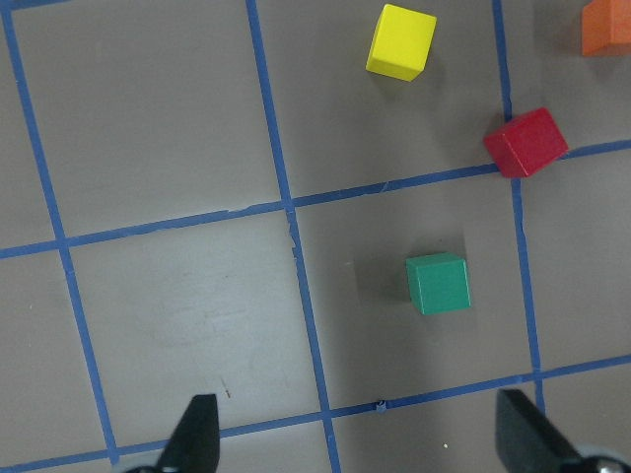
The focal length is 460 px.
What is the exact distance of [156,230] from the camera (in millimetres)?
477

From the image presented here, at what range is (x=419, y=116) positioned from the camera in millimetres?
472

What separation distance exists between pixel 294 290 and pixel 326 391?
120 millimetres

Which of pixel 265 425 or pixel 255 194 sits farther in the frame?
pixel 265 425

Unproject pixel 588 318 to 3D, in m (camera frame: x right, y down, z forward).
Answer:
(0.299, 0.089, 0.505)

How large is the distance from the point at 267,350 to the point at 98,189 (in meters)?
0.244

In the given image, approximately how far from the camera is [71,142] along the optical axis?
1.519 feet

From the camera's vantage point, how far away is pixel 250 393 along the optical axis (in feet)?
1.652

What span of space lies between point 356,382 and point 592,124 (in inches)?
14.68

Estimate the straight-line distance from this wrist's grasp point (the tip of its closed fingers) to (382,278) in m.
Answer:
0.337

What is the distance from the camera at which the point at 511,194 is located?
0.486 metres

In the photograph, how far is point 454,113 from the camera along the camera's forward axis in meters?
0.473

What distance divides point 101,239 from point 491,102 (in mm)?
430

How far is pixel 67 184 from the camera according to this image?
46.8 cm

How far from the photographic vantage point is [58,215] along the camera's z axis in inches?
18.58

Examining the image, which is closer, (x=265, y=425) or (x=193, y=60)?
(x=193, y=60)

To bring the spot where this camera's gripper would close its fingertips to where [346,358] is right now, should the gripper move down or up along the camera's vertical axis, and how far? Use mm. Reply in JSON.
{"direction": "down", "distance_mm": 74}

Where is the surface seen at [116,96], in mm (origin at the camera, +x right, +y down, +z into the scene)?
(-202, -143, 459)

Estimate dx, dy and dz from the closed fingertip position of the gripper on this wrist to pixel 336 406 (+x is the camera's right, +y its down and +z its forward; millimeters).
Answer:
(8, 130, 348)

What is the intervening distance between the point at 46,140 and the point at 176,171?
5.25 inches

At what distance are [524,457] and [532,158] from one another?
1.199 ft

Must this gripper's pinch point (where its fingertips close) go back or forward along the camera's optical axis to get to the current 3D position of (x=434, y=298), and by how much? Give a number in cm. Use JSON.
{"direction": "forward", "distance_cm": 28.3}

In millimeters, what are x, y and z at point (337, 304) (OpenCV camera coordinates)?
(21, 71, 494)

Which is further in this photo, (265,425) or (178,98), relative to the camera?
(265,425)

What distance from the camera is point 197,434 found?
0.123m
